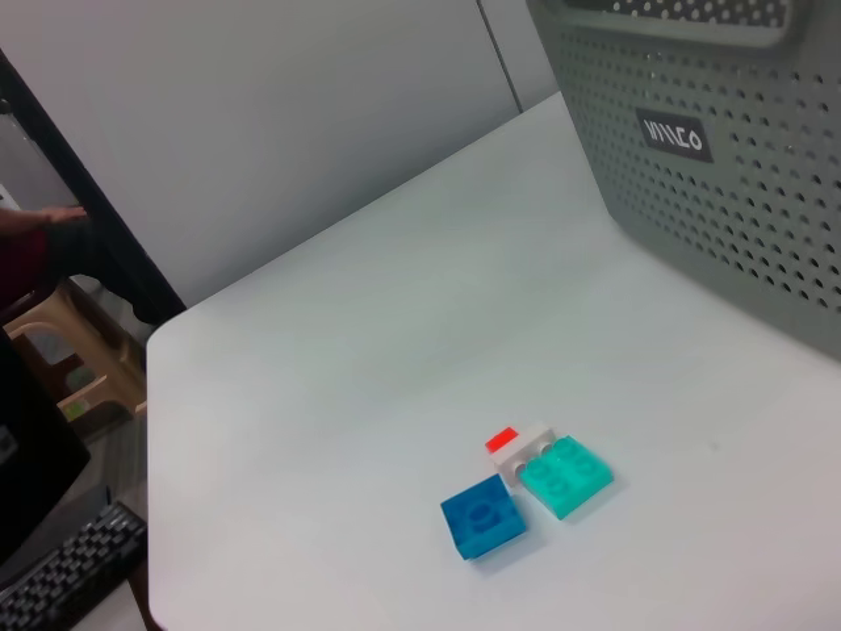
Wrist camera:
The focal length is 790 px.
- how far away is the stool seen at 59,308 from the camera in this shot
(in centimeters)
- ~229.9 centimeters
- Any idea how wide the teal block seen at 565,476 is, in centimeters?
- ~3.1 centimeters
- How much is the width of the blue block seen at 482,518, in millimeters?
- ~31 millimeters
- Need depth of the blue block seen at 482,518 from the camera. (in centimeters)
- ~35.9 centimeters
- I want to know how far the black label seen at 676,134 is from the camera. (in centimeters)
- ~36.3 centimeters
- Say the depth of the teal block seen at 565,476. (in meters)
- ~0.359 meters
